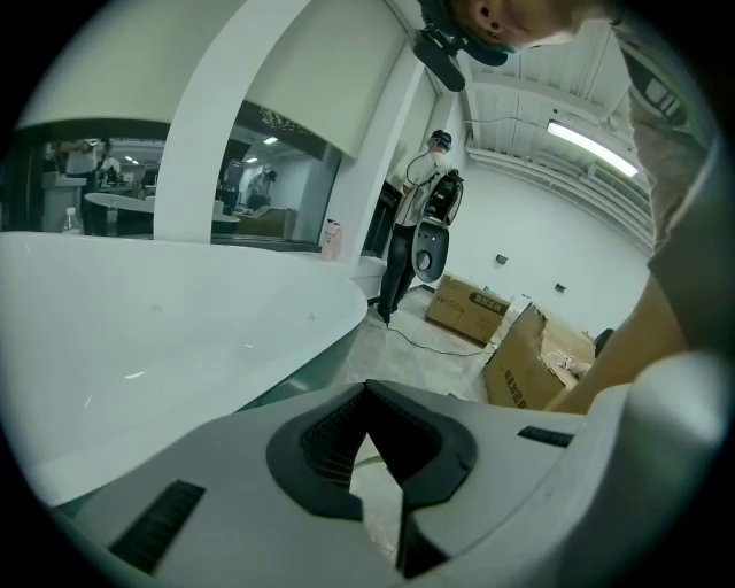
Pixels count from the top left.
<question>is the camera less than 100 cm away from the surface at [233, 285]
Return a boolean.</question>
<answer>true</answer>
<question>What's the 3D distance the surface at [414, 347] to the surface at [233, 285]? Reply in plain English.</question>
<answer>The segment joining the surface at [414, 347] and the surface at [233, 285] has a length of 120.8 cm.</answer>
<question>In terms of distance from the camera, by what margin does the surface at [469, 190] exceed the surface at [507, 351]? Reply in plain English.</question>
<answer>The surface at [469, 190] sits deeper in the scene than the surface at [507, 351], by 147.3 cm.</answer>
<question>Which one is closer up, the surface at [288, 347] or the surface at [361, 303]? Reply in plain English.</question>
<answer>Weighing the surface at [288, 347] against the surface at [361, 303] for camera distance, the nearer is the surface at [361, 303].</answer>
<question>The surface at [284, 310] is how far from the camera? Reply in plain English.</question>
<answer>The camera sees the surface at [284, 310] at a depth of 63.5 cm.</answer>
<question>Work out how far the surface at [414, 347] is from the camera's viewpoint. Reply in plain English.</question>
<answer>The camera is separated from the surface at [414, 347] by 128.9 cm.</answer>
